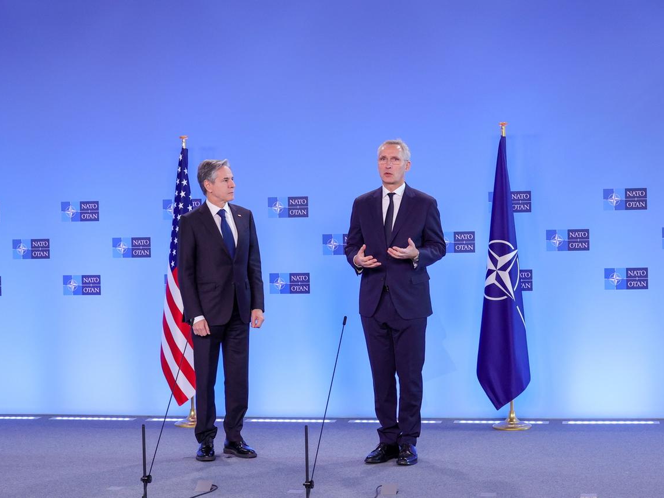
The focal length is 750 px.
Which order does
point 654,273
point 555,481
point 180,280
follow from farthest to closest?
1. point 654,273
2. point 180,280
3. point 555,481

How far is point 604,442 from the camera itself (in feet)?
14.5

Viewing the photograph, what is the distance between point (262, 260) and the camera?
5489mm

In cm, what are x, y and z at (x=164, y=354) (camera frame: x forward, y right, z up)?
(522, -117, -74)

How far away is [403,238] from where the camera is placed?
13.4 feet

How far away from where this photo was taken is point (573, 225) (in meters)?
5.11

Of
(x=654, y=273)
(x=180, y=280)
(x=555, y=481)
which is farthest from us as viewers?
(x=654, y=273)

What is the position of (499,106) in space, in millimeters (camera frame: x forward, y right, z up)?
(5209, 1168, 995)

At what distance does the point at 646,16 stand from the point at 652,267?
1698mm

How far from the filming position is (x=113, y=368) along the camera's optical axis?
18.6ft

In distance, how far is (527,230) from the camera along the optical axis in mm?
5165

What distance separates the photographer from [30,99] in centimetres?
577

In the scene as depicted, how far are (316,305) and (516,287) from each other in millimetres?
1427

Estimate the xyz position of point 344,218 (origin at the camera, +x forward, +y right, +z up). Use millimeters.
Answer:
(5383, 88, 217)

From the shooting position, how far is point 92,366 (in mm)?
5691

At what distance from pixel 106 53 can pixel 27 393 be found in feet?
8.80

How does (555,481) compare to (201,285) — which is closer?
(555,481)

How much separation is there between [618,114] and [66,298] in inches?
166

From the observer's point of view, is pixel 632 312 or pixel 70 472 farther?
pixel 632 312

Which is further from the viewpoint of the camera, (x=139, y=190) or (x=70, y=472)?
(x=139, y=190)

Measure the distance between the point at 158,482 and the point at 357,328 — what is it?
199 centimetres

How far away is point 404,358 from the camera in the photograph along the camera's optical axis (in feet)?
13.4

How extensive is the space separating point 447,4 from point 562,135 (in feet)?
4.02
